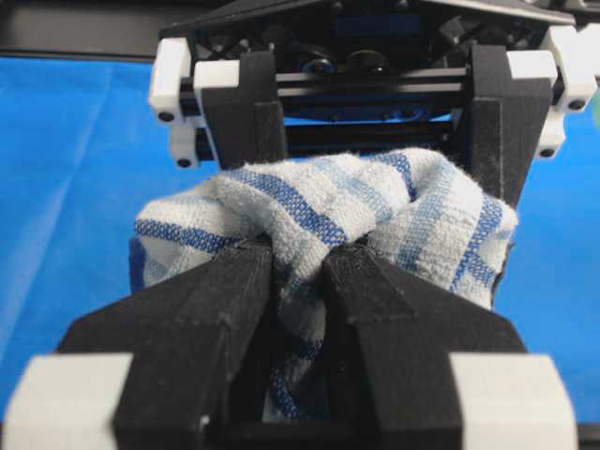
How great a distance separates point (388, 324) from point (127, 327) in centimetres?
4.0

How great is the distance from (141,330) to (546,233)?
0.47 metres

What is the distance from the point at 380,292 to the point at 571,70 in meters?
0.14

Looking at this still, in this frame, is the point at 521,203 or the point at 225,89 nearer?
the point at 225,89

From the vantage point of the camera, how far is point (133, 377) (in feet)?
0.26

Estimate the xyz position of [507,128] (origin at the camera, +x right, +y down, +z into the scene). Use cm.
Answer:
(6.9, -2.9, 18.9)

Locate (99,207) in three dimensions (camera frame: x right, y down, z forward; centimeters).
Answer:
(-15.9, -1.1, 50.1)

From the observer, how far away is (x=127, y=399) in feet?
0.24

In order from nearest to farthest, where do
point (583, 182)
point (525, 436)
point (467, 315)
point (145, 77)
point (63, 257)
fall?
point (525, 436), point (467, 315), point (63, 257), point (583, 182), point (145, 77)

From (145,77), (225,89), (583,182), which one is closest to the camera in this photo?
(225,89)

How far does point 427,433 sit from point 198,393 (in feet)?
0.09

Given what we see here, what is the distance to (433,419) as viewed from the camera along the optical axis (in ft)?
0.23

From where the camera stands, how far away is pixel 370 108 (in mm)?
207

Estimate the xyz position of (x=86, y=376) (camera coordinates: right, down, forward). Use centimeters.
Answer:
(-2.6, 2.0, 7.7)

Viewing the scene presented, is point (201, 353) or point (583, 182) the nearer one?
point (201, 353)

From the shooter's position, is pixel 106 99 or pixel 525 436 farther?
pixel 106 99

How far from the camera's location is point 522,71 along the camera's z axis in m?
0.19

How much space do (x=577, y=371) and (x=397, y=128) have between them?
10.83 inches

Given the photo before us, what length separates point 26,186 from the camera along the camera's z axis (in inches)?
20.36

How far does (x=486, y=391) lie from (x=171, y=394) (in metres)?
0.04

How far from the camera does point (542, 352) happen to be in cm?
41.1

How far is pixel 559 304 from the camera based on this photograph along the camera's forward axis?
1.450 ft

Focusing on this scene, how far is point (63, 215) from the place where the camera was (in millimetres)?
494
